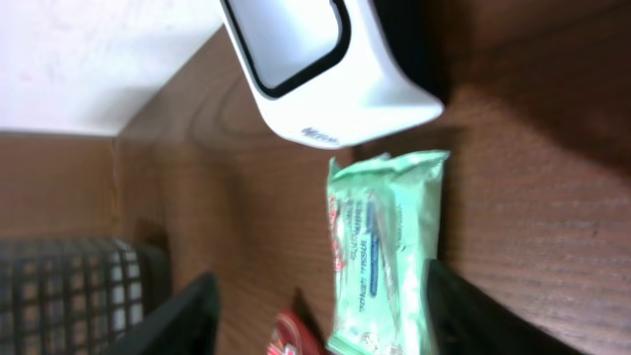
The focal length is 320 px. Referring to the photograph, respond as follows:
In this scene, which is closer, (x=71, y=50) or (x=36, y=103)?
(x=71, y=50)

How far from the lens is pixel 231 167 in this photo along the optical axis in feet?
1.14

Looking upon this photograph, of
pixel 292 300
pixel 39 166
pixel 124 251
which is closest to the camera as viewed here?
pixel 292 300

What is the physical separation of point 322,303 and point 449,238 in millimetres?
117

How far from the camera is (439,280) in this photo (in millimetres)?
83

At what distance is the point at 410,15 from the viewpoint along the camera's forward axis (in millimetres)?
158

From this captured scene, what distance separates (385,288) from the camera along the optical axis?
156mm

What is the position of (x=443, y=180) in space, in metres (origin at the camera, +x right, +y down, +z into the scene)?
(0.069, 0.003, 0.170)

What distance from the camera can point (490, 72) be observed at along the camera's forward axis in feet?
0.50

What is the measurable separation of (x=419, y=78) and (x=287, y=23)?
0.07m

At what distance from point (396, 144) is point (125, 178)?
0.72 meters

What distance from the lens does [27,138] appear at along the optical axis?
2.322 ft

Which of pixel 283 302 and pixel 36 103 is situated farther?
pixel 36 103

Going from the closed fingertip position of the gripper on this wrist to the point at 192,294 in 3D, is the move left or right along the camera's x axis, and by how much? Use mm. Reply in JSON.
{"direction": "left", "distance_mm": 29}

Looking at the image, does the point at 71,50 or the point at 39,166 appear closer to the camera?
the point at 71,50

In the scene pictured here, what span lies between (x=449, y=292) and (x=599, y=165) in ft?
0.32

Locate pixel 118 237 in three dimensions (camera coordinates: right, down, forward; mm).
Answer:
(-483, 152, 791)

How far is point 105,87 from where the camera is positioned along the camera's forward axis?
1.657ft

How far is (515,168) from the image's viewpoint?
144mm

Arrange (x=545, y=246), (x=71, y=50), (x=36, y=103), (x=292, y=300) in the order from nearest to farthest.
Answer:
(x=545, y=246)
(x=292, y=300)
(x=71, y=50)
(x=36, y=103)

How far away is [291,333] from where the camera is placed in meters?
0.24

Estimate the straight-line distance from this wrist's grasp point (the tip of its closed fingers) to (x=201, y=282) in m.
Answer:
0.03

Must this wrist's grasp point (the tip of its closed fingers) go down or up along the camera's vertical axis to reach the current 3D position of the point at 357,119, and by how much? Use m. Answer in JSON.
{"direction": "up", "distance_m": 0.063}

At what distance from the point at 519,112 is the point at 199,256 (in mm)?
388

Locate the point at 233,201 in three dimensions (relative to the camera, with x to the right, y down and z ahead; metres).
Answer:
(-0.085, 0.027, 0.344)

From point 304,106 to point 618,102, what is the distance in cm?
12.5

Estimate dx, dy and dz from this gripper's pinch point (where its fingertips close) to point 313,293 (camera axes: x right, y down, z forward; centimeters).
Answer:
(0.0, 5.7, 15.5)
